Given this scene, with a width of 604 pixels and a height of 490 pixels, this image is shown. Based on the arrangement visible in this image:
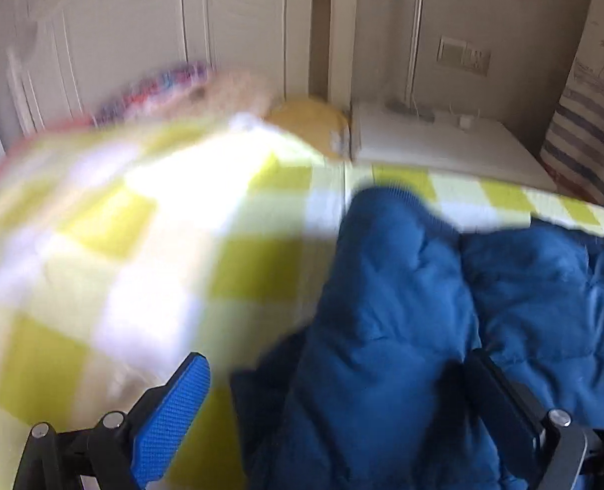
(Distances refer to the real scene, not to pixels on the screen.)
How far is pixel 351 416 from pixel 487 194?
25.9 cm

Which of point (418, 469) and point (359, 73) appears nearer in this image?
point (418, 469)

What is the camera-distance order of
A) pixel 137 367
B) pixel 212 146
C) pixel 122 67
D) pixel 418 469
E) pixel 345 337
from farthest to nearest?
1. pixel 122 67
2. pixel 212 146
3. pixel 137 367
4. pixel 345 337
5. pixel 418 469

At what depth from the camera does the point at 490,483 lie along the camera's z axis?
0.202ft

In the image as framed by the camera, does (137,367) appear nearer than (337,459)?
No

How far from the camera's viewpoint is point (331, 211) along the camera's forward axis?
235mm

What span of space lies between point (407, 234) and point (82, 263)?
0.179 m

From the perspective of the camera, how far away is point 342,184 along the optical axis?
0.261m

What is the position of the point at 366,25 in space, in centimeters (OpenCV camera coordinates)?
(16.6, -65.4, 71.6)

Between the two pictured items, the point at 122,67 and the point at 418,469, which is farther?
the point at 122,67

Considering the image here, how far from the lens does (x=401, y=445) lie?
7.7 centimetres

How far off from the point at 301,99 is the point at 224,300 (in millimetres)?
817

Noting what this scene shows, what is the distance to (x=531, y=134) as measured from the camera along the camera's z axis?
0.819 meters

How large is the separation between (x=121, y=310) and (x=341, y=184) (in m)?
0.197

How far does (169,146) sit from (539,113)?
3.740ft

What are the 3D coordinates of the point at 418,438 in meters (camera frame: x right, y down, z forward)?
(0.036, 0.062, 0.079)

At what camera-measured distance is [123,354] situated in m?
0.132

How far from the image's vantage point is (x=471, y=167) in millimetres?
593

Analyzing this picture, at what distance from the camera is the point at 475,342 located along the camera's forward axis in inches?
4.00

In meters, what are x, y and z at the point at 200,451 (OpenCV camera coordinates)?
(-0.052, 0.097, 0.116)

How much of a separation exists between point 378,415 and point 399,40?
961mm

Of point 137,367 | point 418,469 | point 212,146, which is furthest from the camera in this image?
point 212,146

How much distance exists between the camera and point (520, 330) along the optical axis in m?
0.099
